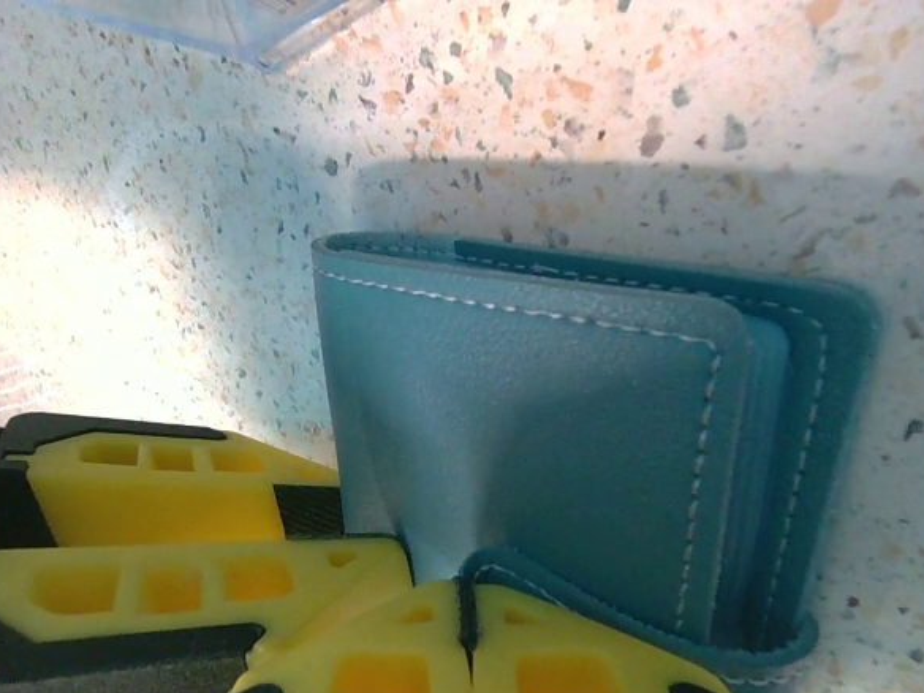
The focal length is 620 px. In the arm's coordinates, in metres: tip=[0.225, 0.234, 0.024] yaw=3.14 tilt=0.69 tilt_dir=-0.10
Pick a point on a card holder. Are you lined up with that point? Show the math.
Card holder: pixel (543, 427)
Spot straight below the gripper: (554, 545)
Gap right in the image ≈ 0.007 m
Gap up in the image ≈ 0.031 m
Image right, in the arm's axes = (cos(yaw), sin(yaw)) = (cos(3.14), sin(3.14)) = (-1.000, 0.002)
Image up, in the arm's axes = (-sin(yaw), cos(yaw)) = (-0.002, -1.000)
Move = gap right × image right + gap up × image up = 0.007 × (-1.000, 0.002) + 0.031 × (-0.002, -1.000) = (-0.007, -0.031) m
Target = tip + move = (0.225, 0.234) + (-0.007, -0.031) = (0.218, 0.203) m
Length of the move = √((-0.007)² + (-0.031)²) = 0.032 m
Lined up (within 0.02 m)? 0.032 ≥ 0.02, so no
